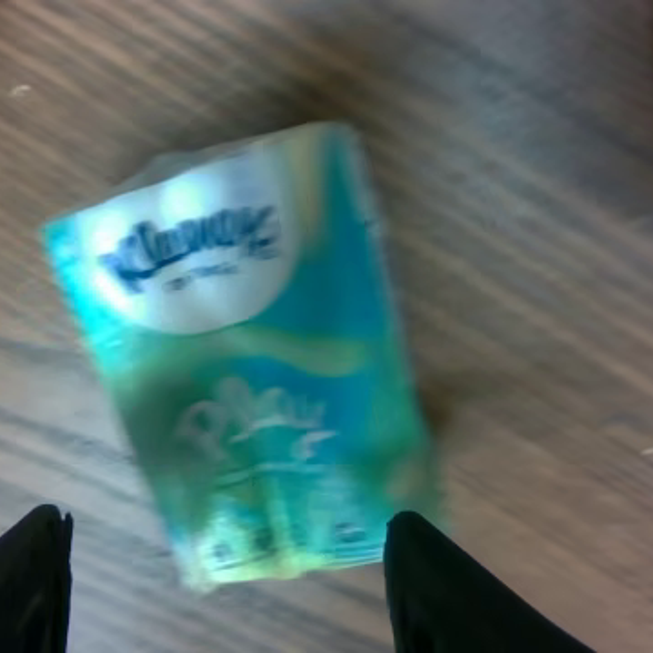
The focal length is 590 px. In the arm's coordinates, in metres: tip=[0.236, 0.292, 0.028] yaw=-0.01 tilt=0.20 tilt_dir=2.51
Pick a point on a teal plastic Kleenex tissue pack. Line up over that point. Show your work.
Teal plastic Kleenex tissue pack: at (222, 272)
Where the gripper would land: (252, 503)
Error right in the picture ≈ -0.005 m
Error up in the picture ≈ 0.041 m
Picture right, in the arm's axes = (cos(yaw), sin(yaw)) = (cos(-0.01), sin(-0.01)) = (1.000, -0.010)
Picture up, in the arm's axes = (-sin(yaw), cos(yaw)) = (0.010, 1.000)
Move = error right × picture right + error up × picture up = -0.005 × (1.000, -0.010) + 0.041 × (0.010, 1.000) = (-0.005, 0.041) m
New position = tip + move = (0.236, 0.292) + (-0.005, 0.041) = (0.231, 0.333) m
Length of the move = √((-0.005)² + 0.041²) = 0.041 m
Lined up before moving (within 0.02 m)? 0.041 ≥ 0.02, so no
